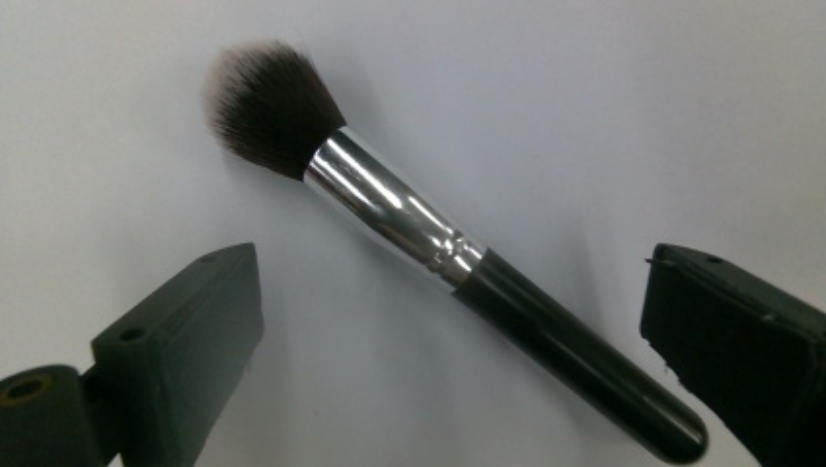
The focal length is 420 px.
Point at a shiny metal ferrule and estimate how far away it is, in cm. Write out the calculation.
Position in the image: (347, 178)
Edge pixels: (318, 148), (466, 275)
Size in pixels = sqrt((466 - 318)^2 + (275 - 148)^2) = 195 px
Real size ≈ 4.9 cm
Distance = focal length * real size / size in pixels = 420 * 4.9 / 195 = 10.6 cm
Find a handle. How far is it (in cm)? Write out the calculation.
Position in the image: (497, 290)
Edge pixels: (569, 384), (603, 342)
Size in pixels = sqrt((603 - 569)^2 + (384 - 342)^2) = 54 px
Real size ≈ 1.5 cm
Distance = focal length * real size / size in pixels = 420 * 1.5 / 54 = 11.7 cm
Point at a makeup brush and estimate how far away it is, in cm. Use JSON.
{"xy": [277, 119], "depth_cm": 10.1}
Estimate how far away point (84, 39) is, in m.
0.13
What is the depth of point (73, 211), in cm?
13.3
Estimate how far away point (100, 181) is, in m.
0.13
